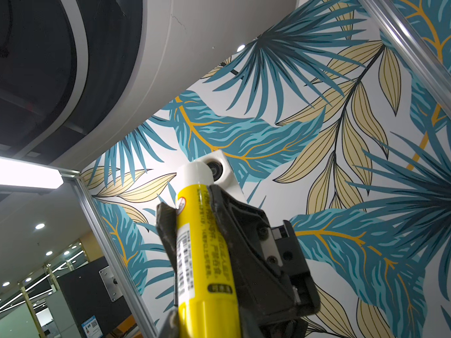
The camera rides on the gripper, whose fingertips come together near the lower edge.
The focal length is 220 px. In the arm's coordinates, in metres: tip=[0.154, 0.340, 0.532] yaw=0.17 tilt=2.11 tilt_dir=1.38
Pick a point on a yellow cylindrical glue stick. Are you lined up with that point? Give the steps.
Yellow cylindrical glue stick: at (207, 298)
Where the gripper would land, going straight down: (209, 321)
Gap right in the image: about 0.006 m
Gap up in the image: about -0.016 m (measured in the arm's xy plane; from this camera angle, the point appears above the landing spot)
Image right, in the arm's axes = (cos(yaw), sin(yaw)) = (cos(0.17), sin(0.17)) = (0.986, 0.169)
Image up, in the arm's axes = (-sin(yaw), cos(yaw)) = (-0.169, 0.986)
Move = gap right * image right + gap up * image up = 0.006 * (0.986, 0.169) + (-0.016) * (-0.169, 0.986) = (0.009, -0.015) m
Goal = tip + move = (0.154, 0.340) + (0.009, -0.015) = (0.163, 0.325) m
Distance to move = sqrt(0.009^2 + (-0.015)^2) = 0.017 m
Lined up (within 0.02 m)? 0.017 < 0.02, so yes
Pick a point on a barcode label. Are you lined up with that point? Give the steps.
Barcode label: at (183, 235)
Where the gripper would land, going straight down: (209, 321)
Gap right in the image: about 0.007 m (measured in the arm's xy plane; from this camera angle, the point appears left of the landing spot)
Gap up in the image: about -0.001 m
Image right, in the arm's axes = (cos(yaw), sin(yaw)) = (cos(0.17), sin(0.17)) = (0.986, 0.169)
Image up, in the arm's axes = (-sin(yaw), cos(yaw)) = (-0.169, 0.986)
Move = gap right * image right + gap up * image up = 0.007 * (0.986, 0.169) + (-0.001) * (-0.169, 0.986) = (0.007, 0.000) m
Goal = tip + move = (0.154, 0.340) + (0.007, 0.000) = (0.161, 0.340) m
Distance to move = sqrt(0.007^2 + 0.000^2) = 0.007 m
Lined up (within 0.02 m)? 0.007 < 0.02, so yes
